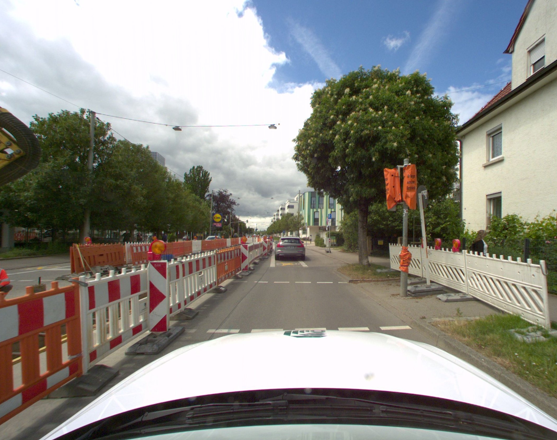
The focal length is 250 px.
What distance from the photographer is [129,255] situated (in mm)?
12545

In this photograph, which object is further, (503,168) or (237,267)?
(503,168)

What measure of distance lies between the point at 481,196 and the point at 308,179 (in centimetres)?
895

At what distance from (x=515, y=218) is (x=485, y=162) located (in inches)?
203

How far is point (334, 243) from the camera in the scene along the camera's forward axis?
1204 inches

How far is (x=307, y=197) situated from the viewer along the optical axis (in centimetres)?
5871

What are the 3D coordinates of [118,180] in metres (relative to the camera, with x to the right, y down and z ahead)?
(-12.19, -2.98, 21.18)

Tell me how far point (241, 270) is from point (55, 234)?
76.7 feet

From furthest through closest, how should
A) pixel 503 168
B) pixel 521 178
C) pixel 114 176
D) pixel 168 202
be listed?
pixel 168 202
pixel 114 176
pixel 503 168
pixel 521 178

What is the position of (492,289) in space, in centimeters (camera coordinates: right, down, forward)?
(401, 128, 434)

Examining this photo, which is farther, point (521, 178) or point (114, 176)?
point (114, 176)

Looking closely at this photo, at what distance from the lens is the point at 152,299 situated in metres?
3.92

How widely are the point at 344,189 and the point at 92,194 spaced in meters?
19.1

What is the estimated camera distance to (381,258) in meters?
15.5

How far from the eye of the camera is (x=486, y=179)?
11844 millimetres

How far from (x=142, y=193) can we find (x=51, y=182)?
203 inches

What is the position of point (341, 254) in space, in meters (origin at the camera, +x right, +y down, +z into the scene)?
(4.95, 2.65, 19.32)

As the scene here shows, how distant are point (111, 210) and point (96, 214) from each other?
99 cm

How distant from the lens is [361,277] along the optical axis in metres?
8.27

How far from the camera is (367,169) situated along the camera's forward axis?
7.52 metres

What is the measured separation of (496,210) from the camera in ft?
38.1

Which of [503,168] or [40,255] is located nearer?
[503,168]

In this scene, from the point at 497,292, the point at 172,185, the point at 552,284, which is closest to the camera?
the point at 497,292
